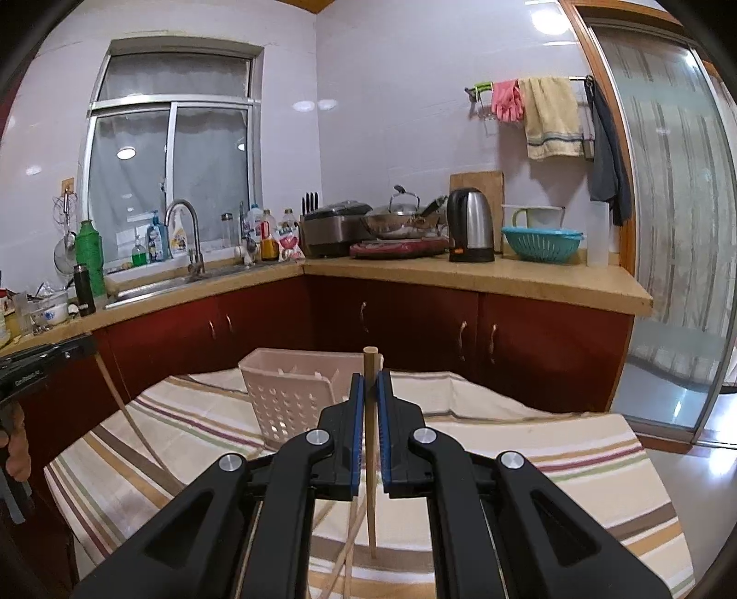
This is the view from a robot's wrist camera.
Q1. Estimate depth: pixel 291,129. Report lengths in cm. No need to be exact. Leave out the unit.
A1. 152

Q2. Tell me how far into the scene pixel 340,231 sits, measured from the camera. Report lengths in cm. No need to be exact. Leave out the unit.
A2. 116

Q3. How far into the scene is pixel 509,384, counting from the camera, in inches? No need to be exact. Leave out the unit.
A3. 25

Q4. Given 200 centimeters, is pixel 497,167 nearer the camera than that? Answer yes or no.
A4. yes

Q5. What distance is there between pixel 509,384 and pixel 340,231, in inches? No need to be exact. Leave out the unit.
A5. 35

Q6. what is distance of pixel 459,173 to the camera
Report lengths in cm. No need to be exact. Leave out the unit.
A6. 111

